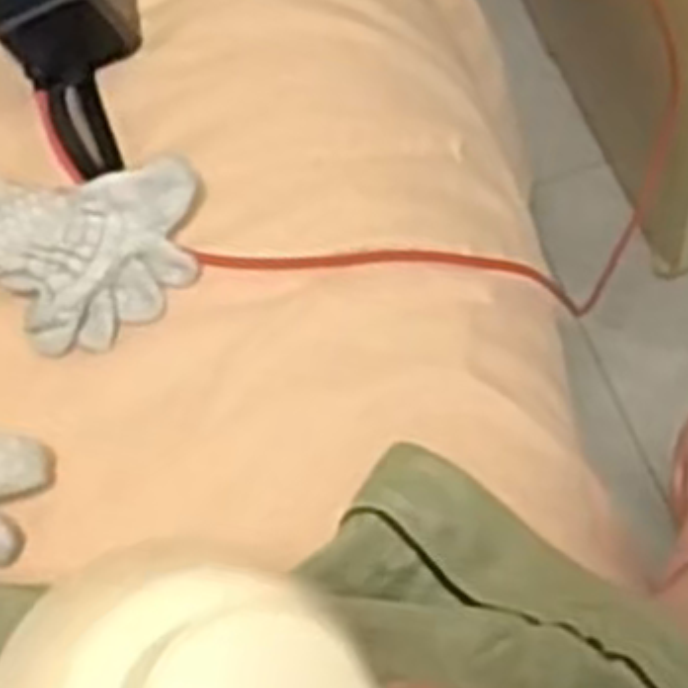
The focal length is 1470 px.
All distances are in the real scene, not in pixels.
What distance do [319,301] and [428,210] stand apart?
0.084 metres

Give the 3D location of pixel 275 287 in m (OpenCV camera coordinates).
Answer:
(-0.029, -0.024, 0.620)

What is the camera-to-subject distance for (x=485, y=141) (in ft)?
2.370

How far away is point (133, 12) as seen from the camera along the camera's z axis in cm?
69.1

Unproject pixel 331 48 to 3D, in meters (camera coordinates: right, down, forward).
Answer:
(-0.006, -0.138, 0.680)

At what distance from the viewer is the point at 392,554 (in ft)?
1.780

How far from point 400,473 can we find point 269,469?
51mm

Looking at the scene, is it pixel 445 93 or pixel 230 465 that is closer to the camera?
pixel 230 465

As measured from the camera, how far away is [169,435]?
1.905ft

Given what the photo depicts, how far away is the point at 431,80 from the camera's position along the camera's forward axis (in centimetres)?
70.3

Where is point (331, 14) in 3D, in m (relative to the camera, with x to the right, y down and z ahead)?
(-0.006, -0.157, 0.690)

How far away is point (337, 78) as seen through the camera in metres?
0.675

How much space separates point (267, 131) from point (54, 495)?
18.9 cm

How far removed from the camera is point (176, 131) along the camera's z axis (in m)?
0.654

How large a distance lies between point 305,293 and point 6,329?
12.3 cm

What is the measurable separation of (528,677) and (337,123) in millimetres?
288

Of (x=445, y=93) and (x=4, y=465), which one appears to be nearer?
(x=4, y=465)

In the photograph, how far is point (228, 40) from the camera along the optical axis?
672 mm

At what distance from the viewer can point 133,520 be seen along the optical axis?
1.852 feet

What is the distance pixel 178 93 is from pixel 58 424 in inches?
6.60
